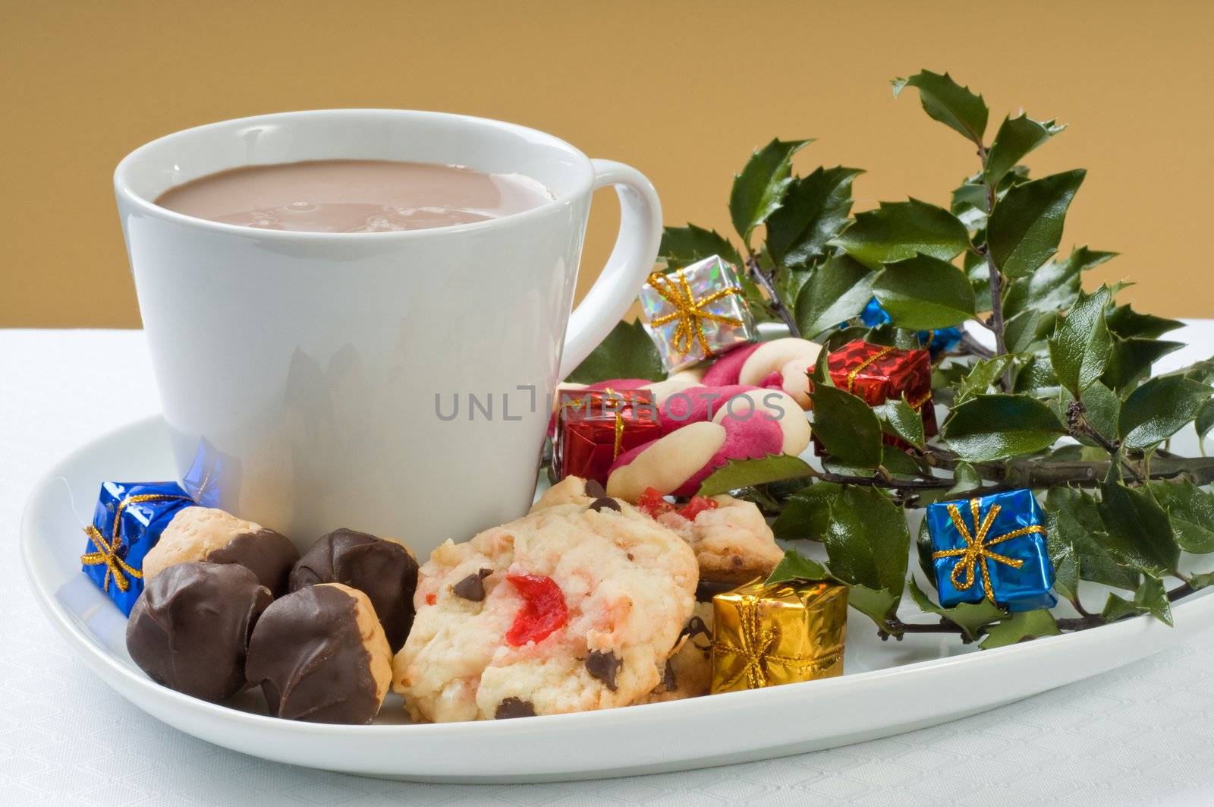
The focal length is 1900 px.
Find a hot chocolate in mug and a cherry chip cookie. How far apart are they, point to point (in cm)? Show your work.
Hot chocolate in mug: at (372, 329), depth ≈ 40.4 cm
Cherry chip cookie: at (548, 615), depth ≈ 39.3 cm
Offset in the image plane ≈ 7.1 cm
Depth offset = 40.4 - 39.3 = 1.1 cm
Total distance = sqrt(offset in the image plane^2 + depth offset^2) = sqrt(7.1^2 + 1.1^2) = 7.2 cm
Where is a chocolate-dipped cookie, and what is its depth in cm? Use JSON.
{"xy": [224, 546], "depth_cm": 41.1}
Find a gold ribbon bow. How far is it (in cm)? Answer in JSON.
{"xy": [980, 547], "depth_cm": 41.5}
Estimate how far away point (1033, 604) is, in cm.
41.4
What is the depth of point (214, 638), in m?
0.383
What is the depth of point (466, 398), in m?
0.424
